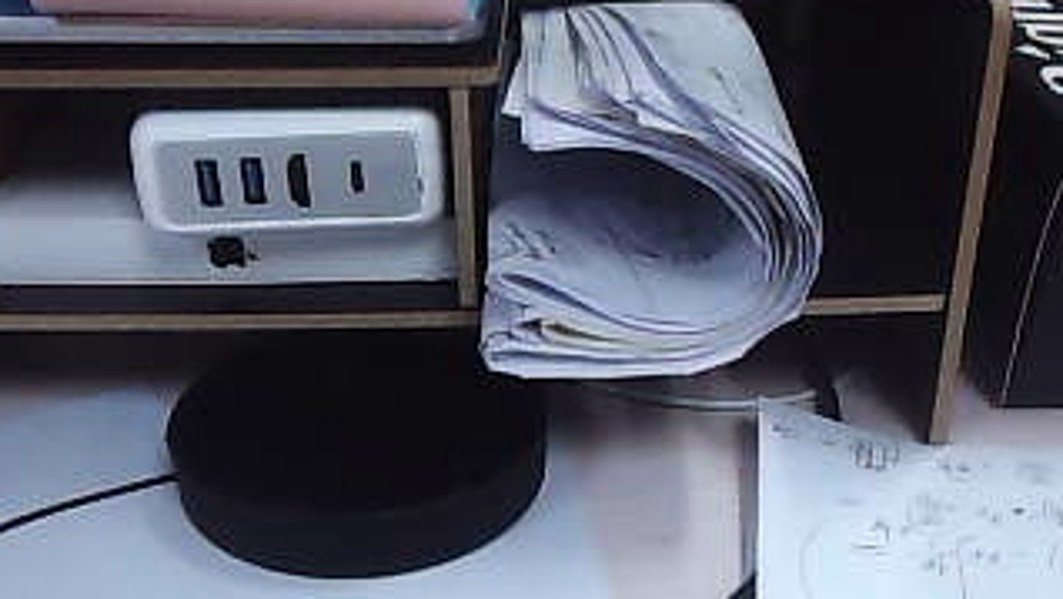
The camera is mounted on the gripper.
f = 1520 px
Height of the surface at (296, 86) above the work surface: 0.103 meters
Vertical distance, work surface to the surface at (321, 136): 0.090 meters
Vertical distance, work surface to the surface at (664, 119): 0.107 meters
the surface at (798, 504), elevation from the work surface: 0.000 meters
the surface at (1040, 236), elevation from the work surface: 0.054 meters
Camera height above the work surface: 0.224 meters
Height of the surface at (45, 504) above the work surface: 0.000 meters
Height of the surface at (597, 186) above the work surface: 0.067 meters
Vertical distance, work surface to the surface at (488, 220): 0.065 meters
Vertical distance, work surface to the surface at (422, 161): 0.082 meters
